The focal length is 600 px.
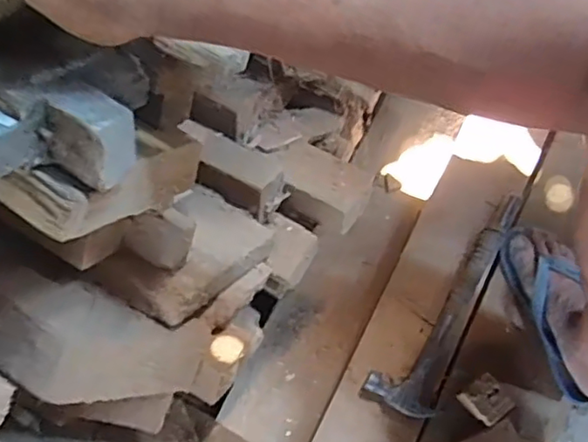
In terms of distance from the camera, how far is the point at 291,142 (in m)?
0.76

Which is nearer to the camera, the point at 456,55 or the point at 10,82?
the point at 456,55

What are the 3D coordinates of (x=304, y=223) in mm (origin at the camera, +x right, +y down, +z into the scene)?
(15, 3, 774)

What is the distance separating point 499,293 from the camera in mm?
828

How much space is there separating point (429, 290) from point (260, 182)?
11.98 inches

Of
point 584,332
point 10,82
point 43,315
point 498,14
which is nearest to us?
point 498,14

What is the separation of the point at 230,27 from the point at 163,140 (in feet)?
0.49

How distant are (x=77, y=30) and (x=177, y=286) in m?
0.30

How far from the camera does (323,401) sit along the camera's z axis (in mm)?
868

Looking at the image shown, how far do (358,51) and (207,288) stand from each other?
0.34 m

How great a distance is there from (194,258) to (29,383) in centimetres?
17.8

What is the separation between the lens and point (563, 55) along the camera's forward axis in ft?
0.92

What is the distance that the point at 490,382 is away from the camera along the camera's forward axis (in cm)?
76.3

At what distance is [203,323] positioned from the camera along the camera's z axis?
619 millimetres

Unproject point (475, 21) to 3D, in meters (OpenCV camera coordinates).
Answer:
(0.090, -0.099, 0.286)

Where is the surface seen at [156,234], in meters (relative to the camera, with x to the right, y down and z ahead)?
(-0.126, 0.012, 0.566)

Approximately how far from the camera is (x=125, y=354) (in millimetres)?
557

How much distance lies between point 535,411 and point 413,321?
0.20 metres

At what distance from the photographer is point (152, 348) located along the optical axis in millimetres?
567

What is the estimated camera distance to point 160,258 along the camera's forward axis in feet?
1.90

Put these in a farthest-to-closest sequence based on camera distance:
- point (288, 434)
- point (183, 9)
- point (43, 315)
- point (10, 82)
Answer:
point (288, 434)
point (43, 315)
point (10, 82)
point (183, 9)

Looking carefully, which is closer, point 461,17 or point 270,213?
point 461,17

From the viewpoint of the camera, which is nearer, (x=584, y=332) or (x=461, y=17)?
(x=461, y=17)
